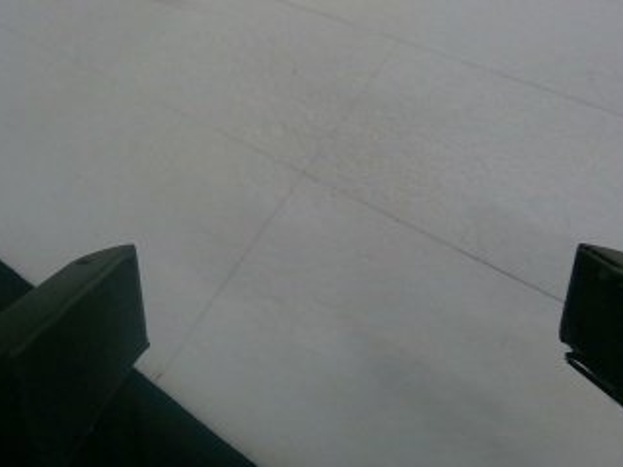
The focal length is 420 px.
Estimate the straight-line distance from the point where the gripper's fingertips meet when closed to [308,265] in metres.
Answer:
0.07

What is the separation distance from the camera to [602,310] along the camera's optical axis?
3.21 inches

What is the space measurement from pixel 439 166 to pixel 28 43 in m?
0.26

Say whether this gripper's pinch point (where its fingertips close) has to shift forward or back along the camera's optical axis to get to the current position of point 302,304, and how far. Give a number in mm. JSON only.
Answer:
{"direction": "forward", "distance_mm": 61}

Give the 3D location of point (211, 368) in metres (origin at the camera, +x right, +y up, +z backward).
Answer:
(-0.040, -0.054, -0.169)

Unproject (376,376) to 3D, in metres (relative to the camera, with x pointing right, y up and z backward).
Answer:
(0.024, -0.054, -0.159)

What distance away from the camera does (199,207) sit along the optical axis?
198 mm

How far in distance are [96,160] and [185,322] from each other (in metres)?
0.10

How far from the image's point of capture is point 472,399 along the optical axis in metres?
0.15

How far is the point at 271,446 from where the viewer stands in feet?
0.51

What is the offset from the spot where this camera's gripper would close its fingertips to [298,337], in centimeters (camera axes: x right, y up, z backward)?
(-1.4, -3.5, -5.6)

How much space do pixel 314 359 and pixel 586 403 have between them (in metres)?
0.10

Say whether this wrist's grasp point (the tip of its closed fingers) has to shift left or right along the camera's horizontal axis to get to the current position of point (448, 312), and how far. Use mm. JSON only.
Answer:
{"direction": "right", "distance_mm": 44}

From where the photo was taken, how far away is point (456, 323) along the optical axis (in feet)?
0.53

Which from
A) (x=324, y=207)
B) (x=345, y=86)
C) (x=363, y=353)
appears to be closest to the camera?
(x=363, y=353)

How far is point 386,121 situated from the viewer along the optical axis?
0.662 ft

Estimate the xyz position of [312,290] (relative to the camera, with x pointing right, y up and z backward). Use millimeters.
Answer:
(0, -24, -175)

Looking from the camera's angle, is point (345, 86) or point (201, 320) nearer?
point (201, 320)

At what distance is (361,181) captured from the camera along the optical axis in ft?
0.63

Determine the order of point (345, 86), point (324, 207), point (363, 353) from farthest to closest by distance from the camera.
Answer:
1. point (345, 86)
2. point (324, 207)
3. point (363, 353)

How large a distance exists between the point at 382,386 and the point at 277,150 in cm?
11.6

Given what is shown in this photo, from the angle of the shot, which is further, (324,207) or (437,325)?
(324,207)

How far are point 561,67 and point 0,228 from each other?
286 mm

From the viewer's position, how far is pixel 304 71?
8.71 inches

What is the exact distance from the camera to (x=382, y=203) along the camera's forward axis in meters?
0.18

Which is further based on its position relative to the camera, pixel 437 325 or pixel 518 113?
pixel 518 113

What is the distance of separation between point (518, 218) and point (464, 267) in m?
0.03
